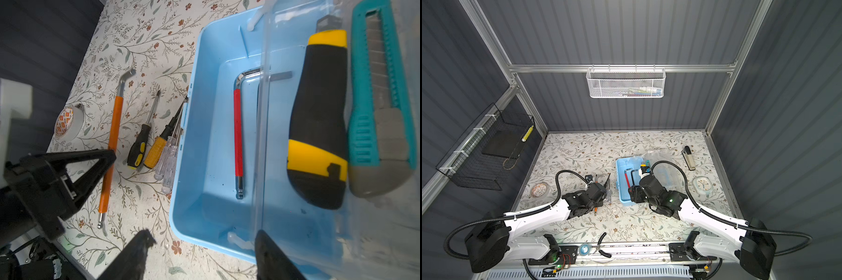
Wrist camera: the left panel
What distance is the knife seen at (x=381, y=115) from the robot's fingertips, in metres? 0.146 m in a straight line.
